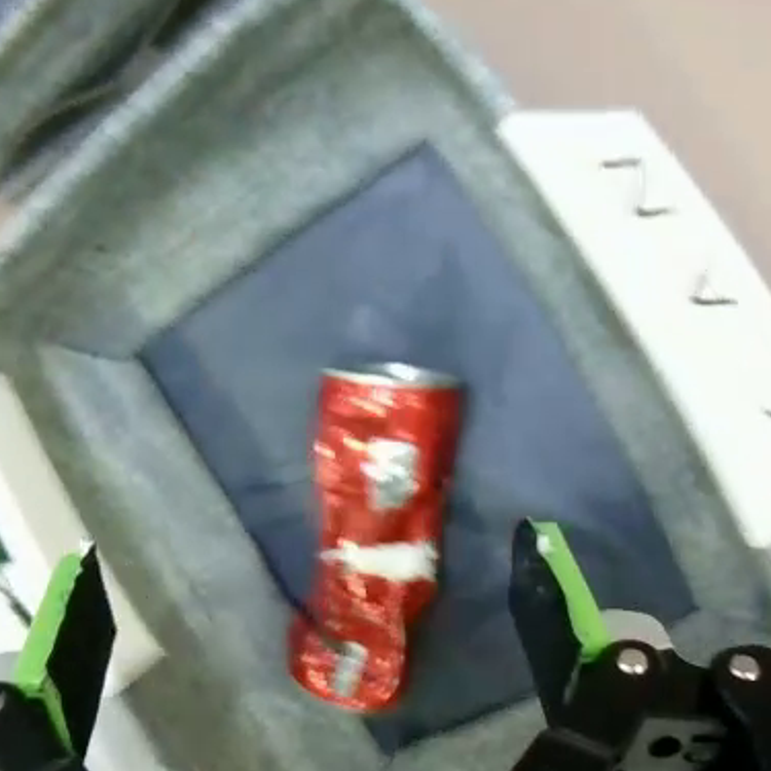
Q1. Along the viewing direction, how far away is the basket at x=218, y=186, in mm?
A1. The range from the camera to the basket at x=218, y=186 is 288 mm.

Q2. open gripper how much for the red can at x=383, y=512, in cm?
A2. The red can at x=383, y=512 is approximately 4.6 cm in width.

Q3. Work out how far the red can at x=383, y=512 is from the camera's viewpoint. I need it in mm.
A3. The distance from the camera to the red can at x=383, y=512 is 261 mm.

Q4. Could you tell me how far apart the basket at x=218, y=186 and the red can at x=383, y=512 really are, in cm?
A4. The distance of the basket at x=218, y=186 from the red can at x=383, y=512 is about 14.0 cm.

